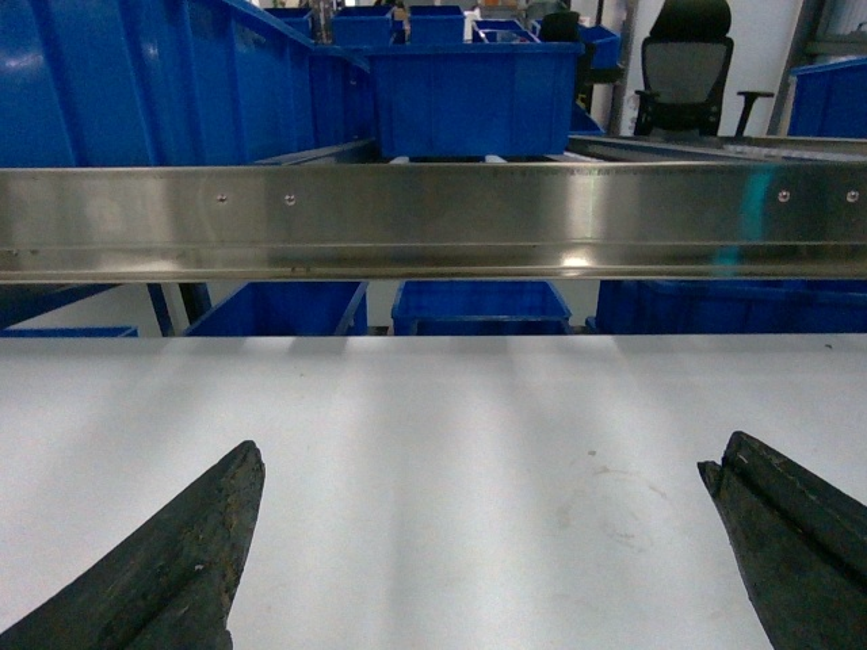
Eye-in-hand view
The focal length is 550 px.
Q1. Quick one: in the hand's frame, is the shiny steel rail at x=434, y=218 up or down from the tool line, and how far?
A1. down 7.9 centimeters

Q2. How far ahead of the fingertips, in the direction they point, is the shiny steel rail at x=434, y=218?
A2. 37.7 centimeters

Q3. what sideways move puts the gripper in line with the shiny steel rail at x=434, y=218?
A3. left 1.7 centimeters

